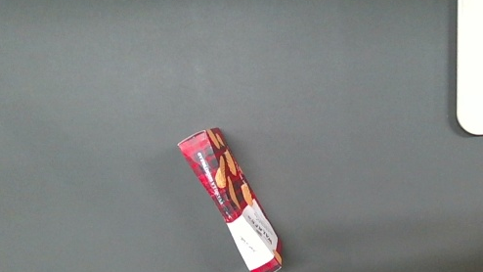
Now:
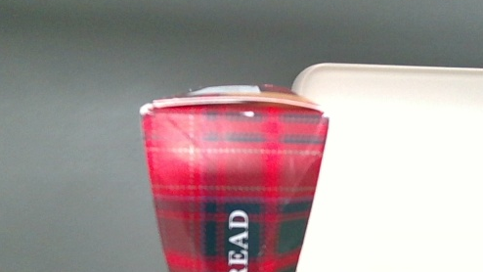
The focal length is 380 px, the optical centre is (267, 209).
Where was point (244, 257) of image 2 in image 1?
moved
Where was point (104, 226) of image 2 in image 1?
[297, 104]
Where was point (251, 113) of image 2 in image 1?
moved
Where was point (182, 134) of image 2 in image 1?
moved
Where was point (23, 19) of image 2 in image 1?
out of view
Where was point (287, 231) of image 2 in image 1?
moved
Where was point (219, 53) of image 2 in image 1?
out of view
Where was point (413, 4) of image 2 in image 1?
out of view
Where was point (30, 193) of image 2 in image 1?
[239, 82]
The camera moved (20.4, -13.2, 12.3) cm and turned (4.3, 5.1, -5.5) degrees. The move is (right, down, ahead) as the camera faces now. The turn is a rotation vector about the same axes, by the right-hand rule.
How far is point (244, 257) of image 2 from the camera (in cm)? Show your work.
Match in image 1: it moved, so can't triangulate
Depth ≈ 8.3 cm
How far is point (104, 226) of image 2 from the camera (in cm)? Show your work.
Match in image 1: (297, 104)
Lens distortion: small
Corrected for the turn = (297, 104) rotated by (-4.3, -5.1, 5.5) degrees = (271, 136)
Shift in x = 271 − 104 = 167 px
Pixels from centre = 271 − 267 = 4 px
Depth = (focal length × move right − pixels from centre × move ahead) ÷ shift = (380 × 20.4 − 4 × 12.3) ÷ 167 = (7752 − 49.2) ÷ 167 = 7702.8 ÷ 167 = 46.1 cm
